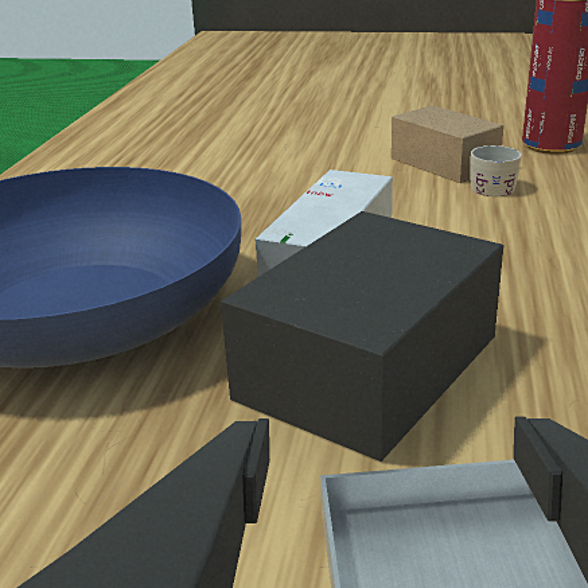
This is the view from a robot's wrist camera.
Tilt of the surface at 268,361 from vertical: 0°
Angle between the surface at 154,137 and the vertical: 90°
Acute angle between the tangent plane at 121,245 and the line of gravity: 60°
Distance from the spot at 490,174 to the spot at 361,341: 32.2 cm
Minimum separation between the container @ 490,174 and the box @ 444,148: 0.6 cm
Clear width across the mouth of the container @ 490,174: 3.6 cm
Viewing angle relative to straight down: 61°
